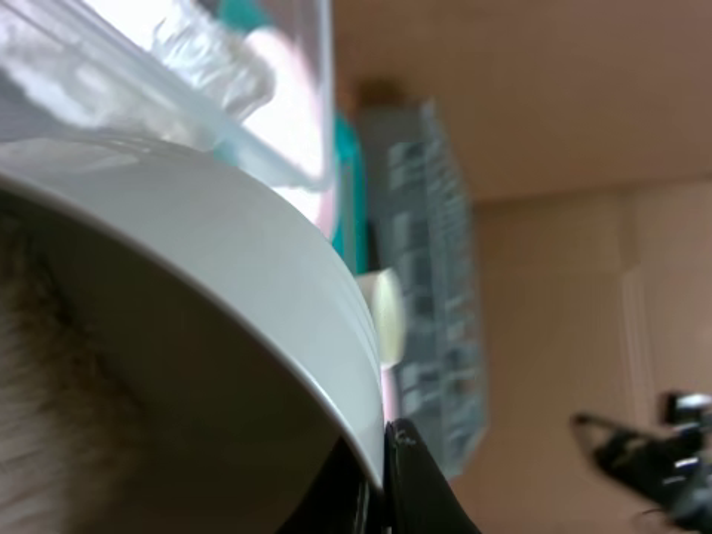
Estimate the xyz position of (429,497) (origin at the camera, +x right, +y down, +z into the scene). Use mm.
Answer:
(10, 30, 62)

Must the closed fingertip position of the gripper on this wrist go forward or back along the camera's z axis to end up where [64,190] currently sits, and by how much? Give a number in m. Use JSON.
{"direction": "back", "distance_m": 0.032}

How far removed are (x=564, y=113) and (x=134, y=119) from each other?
72.6 centimetres

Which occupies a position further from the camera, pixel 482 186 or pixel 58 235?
pixel 482 186

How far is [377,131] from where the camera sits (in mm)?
640

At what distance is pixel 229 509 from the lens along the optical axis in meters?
0.125

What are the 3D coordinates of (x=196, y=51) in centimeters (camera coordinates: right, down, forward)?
(-8.3, -11.2, 25.4)

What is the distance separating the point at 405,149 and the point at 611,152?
1.725 feet

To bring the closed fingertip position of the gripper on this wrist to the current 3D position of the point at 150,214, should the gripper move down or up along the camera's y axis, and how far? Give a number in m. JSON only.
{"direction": "up", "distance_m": 0.041}

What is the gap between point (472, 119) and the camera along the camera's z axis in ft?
2.581

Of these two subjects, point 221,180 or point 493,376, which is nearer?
point 221,180

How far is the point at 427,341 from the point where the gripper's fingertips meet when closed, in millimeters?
495

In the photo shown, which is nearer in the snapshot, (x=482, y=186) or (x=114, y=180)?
(x=114, y=180)

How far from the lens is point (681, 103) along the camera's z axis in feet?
2.433

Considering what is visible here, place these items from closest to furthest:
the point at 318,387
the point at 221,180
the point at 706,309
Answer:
1. the point at 318,387
2. the point at 221,180
3. the point at 706,309

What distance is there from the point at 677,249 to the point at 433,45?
829 millimetres

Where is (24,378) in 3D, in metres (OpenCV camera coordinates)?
(-0.080, 0.027, 0.119)

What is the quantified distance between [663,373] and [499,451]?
1.345 feet

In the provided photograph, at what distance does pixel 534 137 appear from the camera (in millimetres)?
849

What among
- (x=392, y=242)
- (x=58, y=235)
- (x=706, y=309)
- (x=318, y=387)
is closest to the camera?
(x=318, y=387)

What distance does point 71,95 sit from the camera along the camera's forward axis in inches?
7.91

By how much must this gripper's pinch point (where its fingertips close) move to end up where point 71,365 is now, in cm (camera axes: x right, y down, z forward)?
(-7.6, -0.9, 3.0)

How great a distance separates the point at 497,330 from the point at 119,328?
1.107 metres

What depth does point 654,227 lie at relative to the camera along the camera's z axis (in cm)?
108.8

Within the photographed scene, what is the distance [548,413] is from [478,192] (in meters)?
0.537

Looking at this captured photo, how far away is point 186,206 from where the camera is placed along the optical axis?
0.246ft

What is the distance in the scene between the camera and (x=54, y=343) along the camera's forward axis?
122mm
